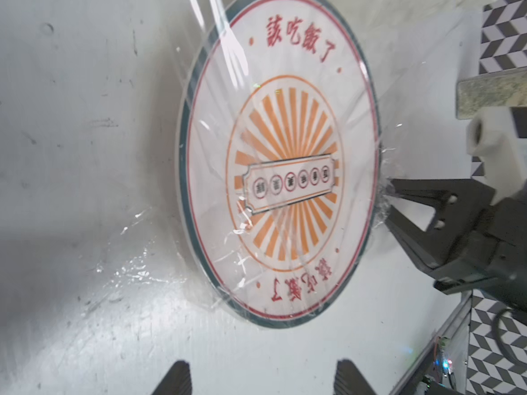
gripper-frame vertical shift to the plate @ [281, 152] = 2 cm up
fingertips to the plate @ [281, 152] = 12 cm
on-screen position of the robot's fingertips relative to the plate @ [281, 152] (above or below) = below
